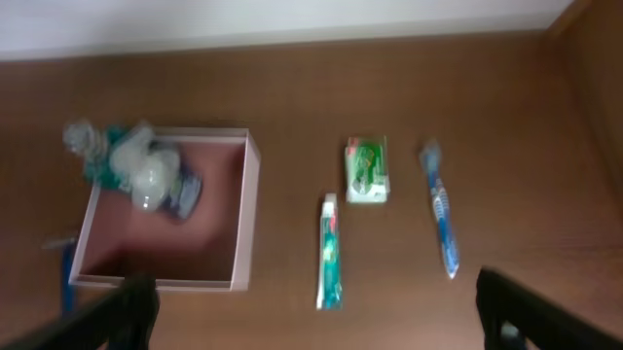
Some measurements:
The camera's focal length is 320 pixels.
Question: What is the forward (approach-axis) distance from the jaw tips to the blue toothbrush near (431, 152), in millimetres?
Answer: Approximately 385 millimetres.

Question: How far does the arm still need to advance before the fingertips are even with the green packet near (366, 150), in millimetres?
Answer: Approximately 381 millimetres.

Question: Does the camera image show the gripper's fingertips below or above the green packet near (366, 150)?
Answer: The gripper's fingertips appear below the green packet near (366, 150) in the camera image.

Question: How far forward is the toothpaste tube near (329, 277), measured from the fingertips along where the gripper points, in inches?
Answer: Around 10.3 inches forward.

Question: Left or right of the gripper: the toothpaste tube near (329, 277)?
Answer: Right.

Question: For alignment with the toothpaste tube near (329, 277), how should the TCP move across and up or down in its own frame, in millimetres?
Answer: The gripper should go 27 millimetres to the right and 237 millimetres down.

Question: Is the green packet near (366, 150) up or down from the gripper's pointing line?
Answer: In the gripper's frame, the vertical direction toward the green packet near (366, 150) is down.

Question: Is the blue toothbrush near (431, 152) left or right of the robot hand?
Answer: From what I can see, right.

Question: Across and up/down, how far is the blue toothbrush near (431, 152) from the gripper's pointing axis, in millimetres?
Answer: In the gripper frame, pointing the fingers straight at the blue toothbrush near (431, 152) calls for a shift of 187 millimetres to the right and 100 millimetres down.

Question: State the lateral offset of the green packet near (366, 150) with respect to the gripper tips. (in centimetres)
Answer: 8.5 centimetres to the right, more or less.

